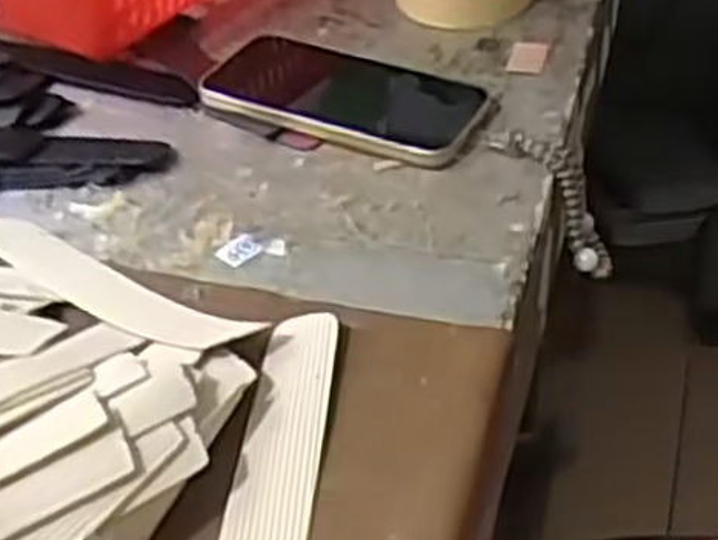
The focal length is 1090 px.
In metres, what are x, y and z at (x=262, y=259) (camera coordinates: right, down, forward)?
(-0.047, -0.005, 0.547)

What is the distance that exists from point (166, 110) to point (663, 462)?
88.6 cm

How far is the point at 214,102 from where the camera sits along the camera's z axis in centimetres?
63.7

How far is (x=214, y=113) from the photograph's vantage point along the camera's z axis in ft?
2.10

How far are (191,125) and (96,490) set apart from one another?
0.965 ft

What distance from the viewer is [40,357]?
0.47 metres

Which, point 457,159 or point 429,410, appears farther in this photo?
point 457,159

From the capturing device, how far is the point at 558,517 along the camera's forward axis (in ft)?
4.07

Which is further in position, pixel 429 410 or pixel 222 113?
pixel 222 113

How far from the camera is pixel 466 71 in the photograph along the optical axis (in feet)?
2.19

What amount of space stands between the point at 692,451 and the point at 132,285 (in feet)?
3.23

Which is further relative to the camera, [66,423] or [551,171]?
[551,171]

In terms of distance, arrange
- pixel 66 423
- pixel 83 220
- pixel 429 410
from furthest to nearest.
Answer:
pixel 83 220
pixel 429 410
pixel 66 423

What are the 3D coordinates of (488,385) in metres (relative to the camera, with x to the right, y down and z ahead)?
(0.056, 0.050, 0.469)

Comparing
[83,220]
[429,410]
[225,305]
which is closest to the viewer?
[429,410]

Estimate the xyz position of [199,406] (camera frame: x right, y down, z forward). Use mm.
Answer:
(-61, 53, 436)

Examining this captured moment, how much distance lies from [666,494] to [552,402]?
0.584 ft

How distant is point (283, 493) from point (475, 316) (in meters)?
0.13

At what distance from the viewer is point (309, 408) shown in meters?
0.46

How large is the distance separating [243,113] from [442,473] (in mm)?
277

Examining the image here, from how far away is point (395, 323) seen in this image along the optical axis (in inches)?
19.99

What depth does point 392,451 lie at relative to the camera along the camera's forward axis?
0.45 meters

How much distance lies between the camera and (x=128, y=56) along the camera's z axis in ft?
2.31
